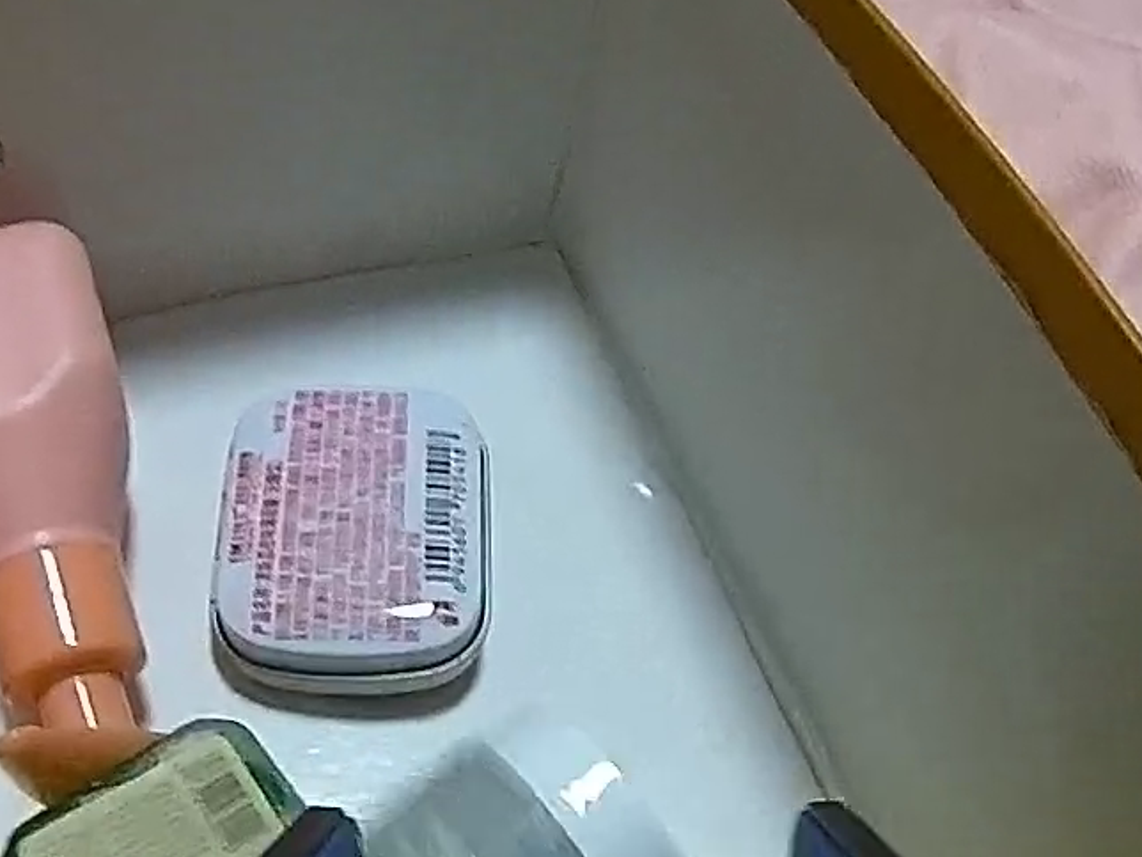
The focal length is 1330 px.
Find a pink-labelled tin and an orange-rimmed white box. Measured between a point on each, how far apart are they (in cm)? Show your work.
Pink-labelled tin: pixel (355, 534), depth ≈ 22.6 cm
Orange-rimmed white box: pixel (901, 371), depth ≈ 19.6 cm
Offset in the image plane ≈ 9.1 cm
Depth offset = 22.6 − 19.6 = 3.0 cm
Straight-line distance = √(offset in the image plane² + depth offset²) = √(9.1² + 3.0²) = 9.6 cm
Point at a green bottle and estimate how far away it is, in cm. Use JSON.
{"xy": [176, 820], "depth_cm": 17.8}
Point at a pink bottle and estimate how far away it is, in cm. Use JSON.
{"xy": [18, 437], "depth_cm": 20.1}
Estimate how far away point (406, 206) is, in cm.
27.3
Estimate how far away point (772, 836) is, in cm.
22.9
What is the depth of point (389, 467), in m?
0.234
